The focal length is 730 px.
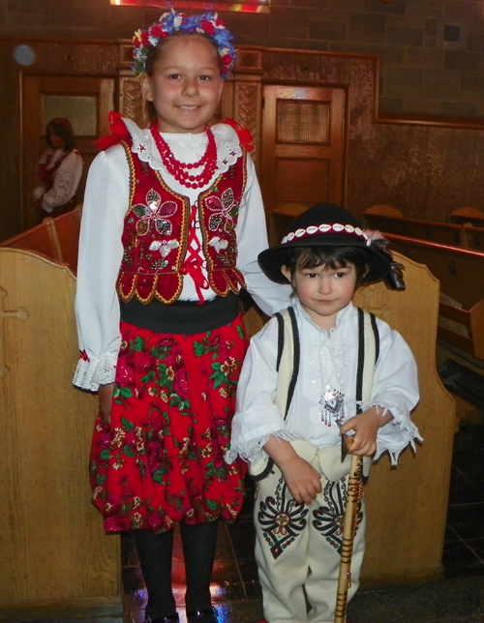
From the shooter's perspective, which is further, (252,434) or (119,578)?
(119,578)

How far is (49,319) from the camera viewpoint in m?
2.03

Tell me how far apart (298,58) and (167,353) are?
21.7ft

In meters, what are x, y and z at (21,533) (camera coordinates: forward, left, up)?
(2.12, 0.64, -0.64)

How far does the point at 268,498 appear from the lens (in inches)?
70.8

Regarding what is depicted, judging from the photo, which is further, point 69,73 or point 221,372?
point 69,73

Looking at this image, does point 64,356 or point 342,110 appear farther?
point 342,110

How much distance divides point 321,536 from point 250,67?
21.2ft

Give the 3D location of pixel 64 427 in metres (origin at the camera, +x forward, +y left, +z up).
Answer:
(2.09, 0.51, -0.33)

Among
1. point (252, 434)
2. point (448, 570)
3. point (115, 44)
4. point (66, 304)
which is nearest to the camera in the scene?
point (252, 434)

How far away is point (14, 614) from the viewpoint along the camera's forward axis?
216 centimetres

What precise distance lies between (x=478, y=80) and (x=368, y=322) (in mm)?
7466

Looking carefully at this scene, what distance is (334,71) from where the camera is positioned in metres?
7.89

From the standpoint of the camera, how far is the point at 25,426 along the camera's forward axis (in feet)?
6.80

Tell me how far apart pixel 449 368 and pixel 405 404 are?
306cm

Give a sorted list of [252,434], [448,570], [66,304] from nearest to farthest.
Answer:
[252,434] < [66,304] < [448,570]

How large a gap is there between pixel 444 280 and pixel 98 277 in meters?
2.67

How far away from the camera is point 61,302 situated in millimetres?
2020

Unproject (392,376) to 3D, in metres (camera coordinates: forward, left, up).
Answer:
(1.77, -0.36, -0.16)

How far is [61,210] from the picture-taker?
23.4ft

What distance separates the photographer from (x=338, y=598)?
4.99 ft

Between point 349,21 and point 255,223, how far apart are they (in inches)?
265

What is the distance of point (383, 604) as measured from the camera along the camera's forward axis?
7.50ft
